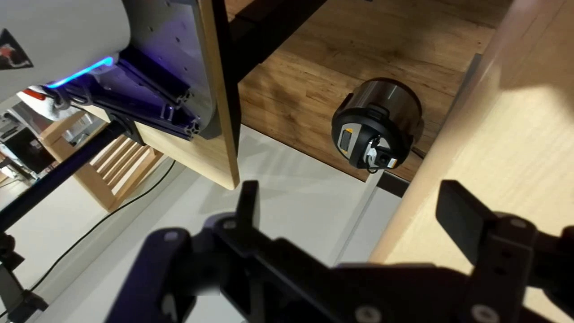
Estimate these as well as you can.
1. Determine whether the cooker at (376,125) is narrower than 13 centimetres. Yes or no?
no
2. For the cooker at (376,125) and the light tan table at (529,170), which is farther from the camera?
cooker
